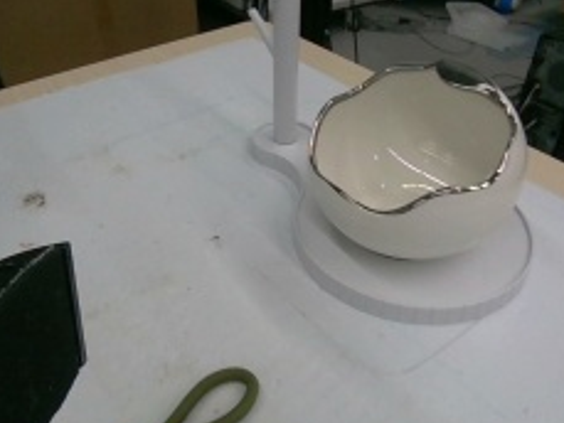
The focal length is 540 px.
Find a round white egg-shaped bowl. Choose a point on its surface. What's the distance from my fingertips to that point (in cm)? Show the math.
Where the fingertips would meet: pixel (317, 271), depth: about 11.2 cm
Round white egg-shaped bowl: pixel (419, 136), depth: about 37.4 cm
Ahead = object depth - fingertip depth = 37.4 - 11.2 = 26.2 cm
Right of the fingertips: about 9.2 cm
Down from the fingertips: about -7.9 cm
Total distance = sqrt(ahead^2 + right^2 + down^2) = sqrt(26.2^2 + 9.2^2 + (-7.9)^2) = 28.9 cm
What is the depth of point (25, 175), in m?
0.450
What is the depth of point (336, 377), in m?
0.299
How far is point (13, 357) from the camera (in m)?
0.068
